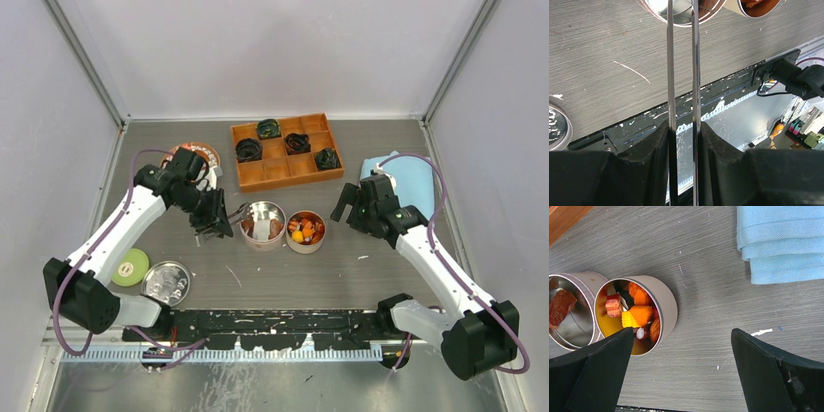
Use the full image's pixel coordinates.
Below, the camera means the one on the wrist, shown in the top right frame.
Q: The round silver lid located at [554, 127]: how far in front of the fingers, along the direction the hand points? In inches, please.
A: 2.4 in
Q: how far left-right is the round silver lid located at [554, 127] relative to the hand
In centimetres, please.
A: left 21.3 cm
